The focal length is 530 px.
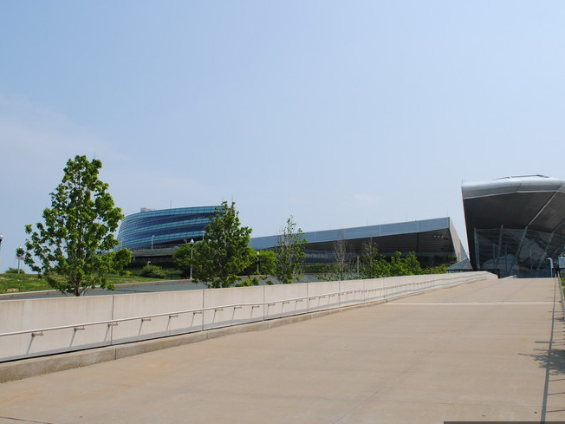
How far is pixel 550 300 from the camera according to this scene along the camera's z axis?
76.6 feet

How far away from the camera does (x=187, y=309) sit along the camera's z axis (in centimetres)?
1236

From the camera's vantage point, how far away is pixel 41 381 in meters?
7.93

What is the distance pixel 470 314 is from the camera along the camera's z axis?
18345mm

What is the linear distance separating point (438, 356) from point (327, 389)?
3378mm

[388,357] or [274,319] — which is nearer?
[388,357]

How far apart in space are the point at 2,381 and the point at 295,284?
34.9 ft

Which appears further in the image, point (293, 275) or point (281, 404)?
point (293, 275)

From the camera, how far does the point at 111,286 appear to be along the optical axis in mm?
18886

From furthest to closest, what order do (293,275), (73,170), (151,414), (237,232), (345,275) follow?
(345,275)
(293,275)
(237,232)
(73,170)
(151,414)

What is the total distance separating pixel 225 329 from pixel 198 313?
2.83 ft

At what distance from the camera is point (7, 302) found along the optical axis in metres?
8.32

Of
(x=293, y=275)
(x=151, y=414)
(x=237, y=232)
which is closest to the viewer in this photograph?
(x=151, y=414)

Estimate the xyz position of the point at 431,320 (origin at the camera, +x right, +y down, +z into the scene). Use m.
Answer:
(4.58, 3.34, 16.46)

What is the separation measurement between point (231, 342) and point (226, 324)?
67.5 inches

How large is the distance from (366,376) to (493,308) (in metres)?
14.2

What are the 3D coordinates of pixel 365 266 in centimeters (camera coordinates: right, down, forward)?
(811, 537, 5217)

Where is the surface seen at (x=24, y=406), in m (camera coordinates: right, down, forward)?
(-3.21, 2.42, 6.52)

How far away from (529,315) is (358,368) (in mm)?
10990

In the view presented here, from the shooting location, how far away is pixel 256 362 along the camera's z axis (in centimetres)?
945

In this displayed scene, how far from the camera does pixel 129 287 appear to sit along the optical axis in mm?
46633

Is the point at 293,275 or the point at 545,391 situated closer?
the point at 545,391

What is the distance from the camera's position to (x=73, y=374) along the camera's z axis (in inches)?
335
